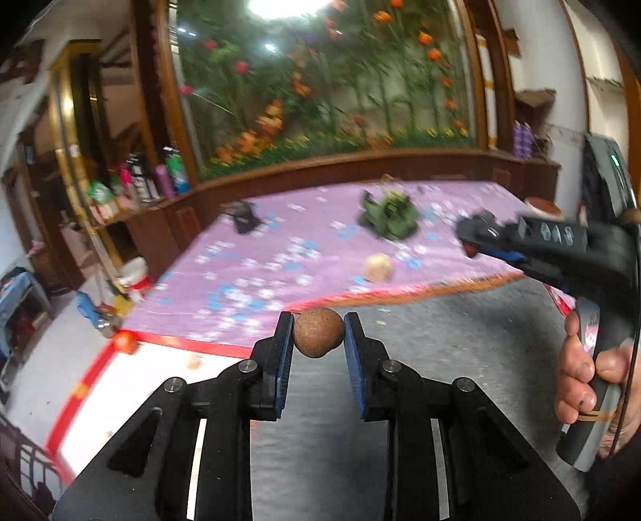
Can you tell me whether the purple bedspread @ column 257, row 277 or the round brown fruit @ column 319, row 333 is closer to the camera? It looks like the round brown fruit is nearer.
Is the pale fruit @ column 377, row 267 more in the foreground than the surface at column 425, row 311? No.
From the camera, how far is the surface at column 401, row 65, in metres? 1.005 metres from the camera.
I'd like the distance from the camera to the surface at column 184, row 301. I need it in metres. Depth: 0.381 metres.
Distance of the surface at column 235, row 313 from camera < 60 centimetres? Yes.
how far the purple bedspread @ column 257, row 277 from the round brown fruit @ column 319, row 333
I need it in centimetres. Roughly 32.2 centimetres.
